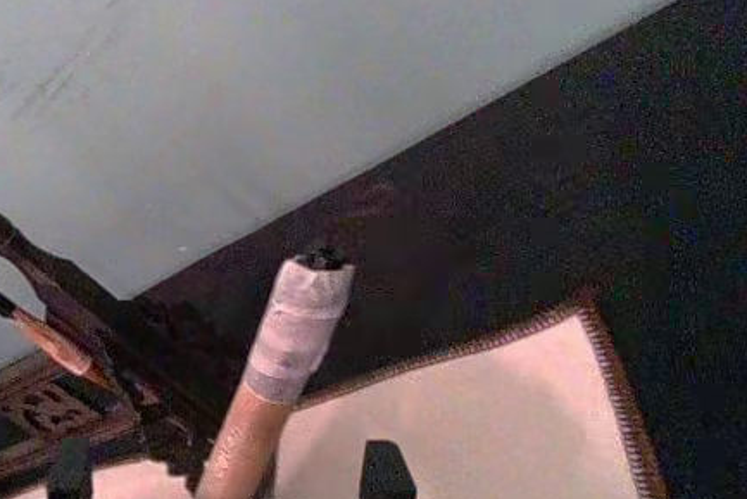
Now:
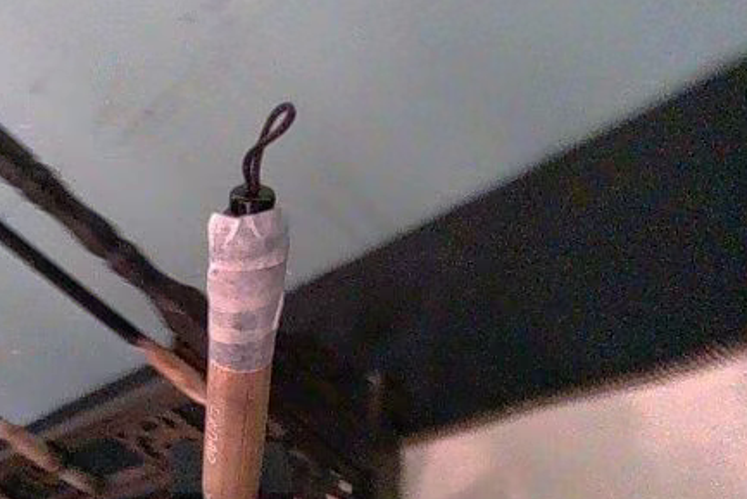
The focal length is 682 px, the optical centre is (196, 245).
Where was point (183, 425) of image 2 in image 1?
[67, 398]
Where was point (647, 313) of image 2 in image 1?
[496, 281]
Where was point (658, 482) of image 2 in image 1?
[493, 434]
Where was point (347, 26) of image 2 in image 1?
[231, 5]
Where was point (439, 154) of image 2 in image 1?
[322, 132]
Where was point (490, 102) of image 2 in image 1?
[369, 83]
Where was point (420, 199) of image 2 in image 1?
[306, 176]
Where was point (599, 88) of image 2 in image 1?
[466, 71]
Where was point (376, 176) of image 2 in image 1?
[265, 154]
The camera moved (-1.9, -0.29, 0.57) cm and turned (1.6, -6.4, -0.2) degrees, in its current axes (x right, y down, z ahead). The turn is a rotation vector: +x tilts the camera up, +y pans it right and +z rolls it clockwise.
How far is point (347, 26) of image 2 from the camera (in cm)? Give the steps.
Same point in image 1: (231, 5)
Lens distortion: small
Corrected for the turn = (231, 5) rotated by (-1.6, 6.4, 0.2) degrees = (308, 24)
Disparity in x = 308 - 347 = -39 px
Pixels from centre = 308 - 196 = 112 px
Depth = (focal length × move right - pixels from centre × move ahead) / disparity = (682 × (-1.9) - 112 × 0.57) / (-39) = (-1295.8 - 63.84) / (-39) = -1359.64 / (-39) = 34.9 cm
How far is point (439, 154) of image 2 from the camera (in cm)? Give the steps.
Same point in image 1: (322, 132)
Lens distortion: small
Corrected for the turn = (322, 132) rotated by (-1.6, 6.4, 0.2) degrees = (402, 149)
Disparity in x = 402 - 439 = -37 px
Pixels from centre = 402 - 196 = 206 px
Depth = (focal length × move right - pixels from centre × move ahead) / disparity = (682 × (-1.9) - 206 × 0.57) / (-37) = (-1295.8 - 117.42) / (-37) = -1413.22 / (-37) = 38.2 cm
